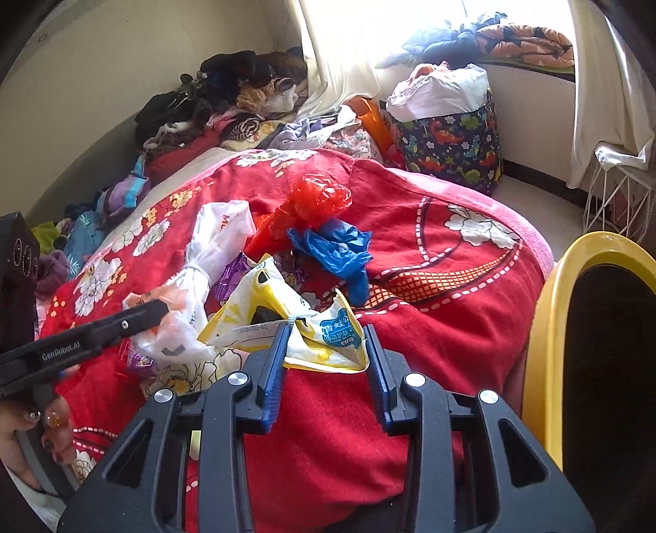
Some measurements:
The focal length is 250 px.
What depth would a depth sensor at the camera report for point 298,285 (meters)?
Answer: around 0.22 m
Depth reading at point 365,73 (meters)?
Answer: around 1.22 m
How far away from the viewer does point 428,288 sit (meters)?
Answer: around 0.17 m
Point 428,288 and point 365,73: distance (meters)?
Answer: around 1.65 m
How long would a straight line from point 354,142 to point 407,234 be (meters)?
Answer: around 1.21 m
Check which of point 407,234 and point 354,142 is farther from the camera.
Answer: point 354,142
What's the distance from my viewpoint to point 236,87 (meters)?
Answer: around 1.24 m
